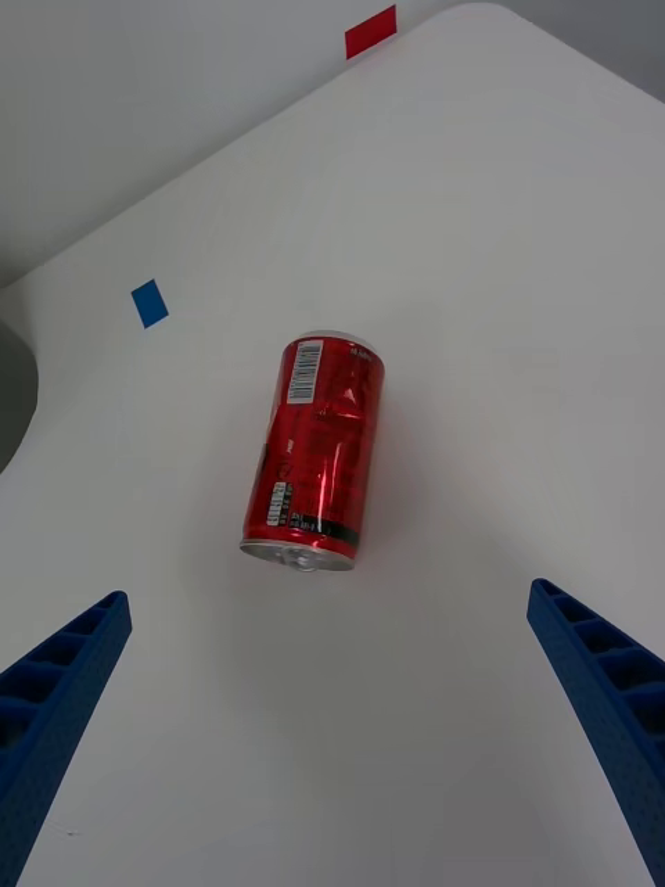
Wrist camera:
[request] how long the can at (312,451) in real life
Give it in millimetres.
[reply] Along its longest axis, the can at (312,451) measures 112 millimetres.
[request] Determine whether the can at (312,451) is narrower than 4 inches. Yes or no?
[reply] Yes
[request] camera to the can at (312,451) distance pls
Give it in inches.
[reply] The range from the camera to the can at (312,451) is 9.2 inches.
